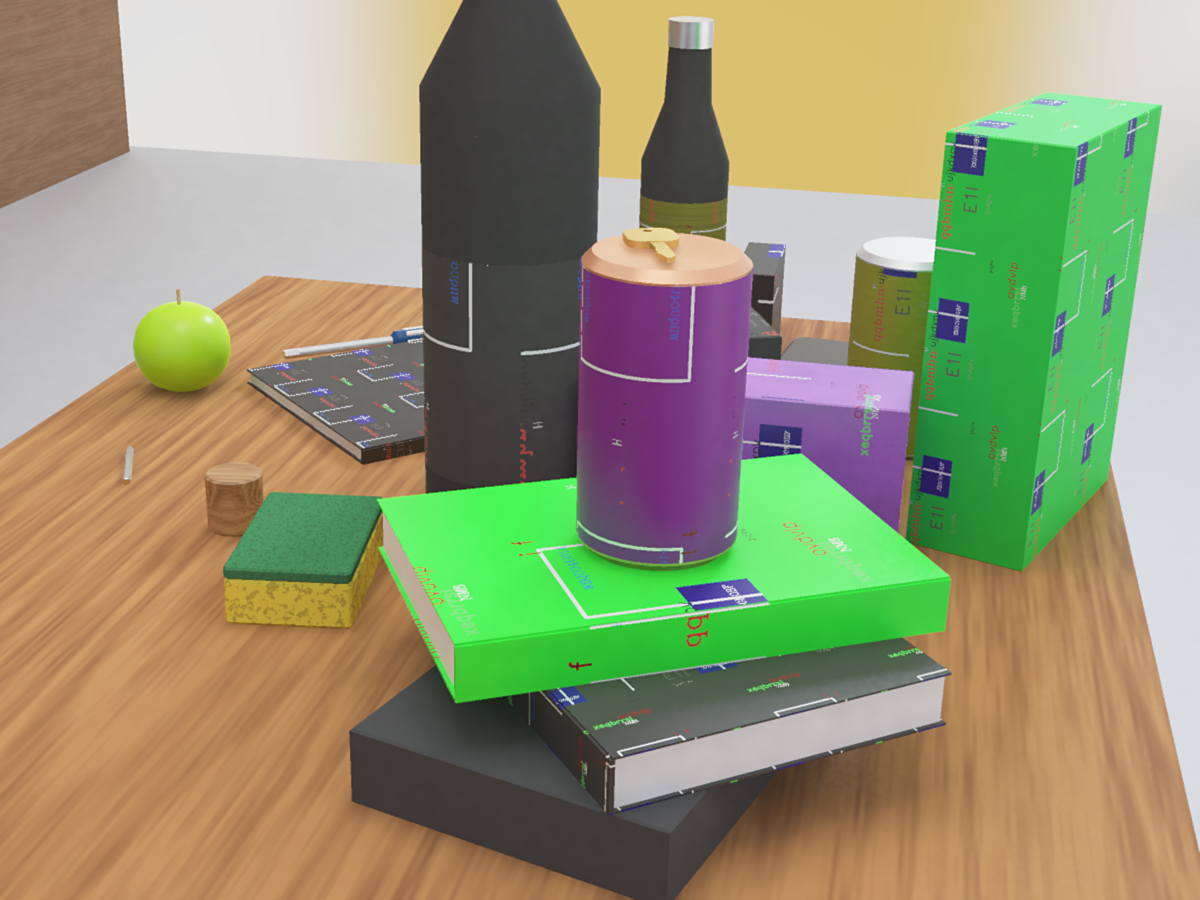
measured depth of the cylinder at pixel (233, 497)	33.5 inches
the can at pixel (661, 401) observed depth	24.4 inches
the book at pixel (611, 621) depth value	24.0 inches
viewer distance to the spot at (827, 588)	25.1 inches
the spot at (765, 739) compared to the spot at (668, 149), nearer	the spot at (765, 739)
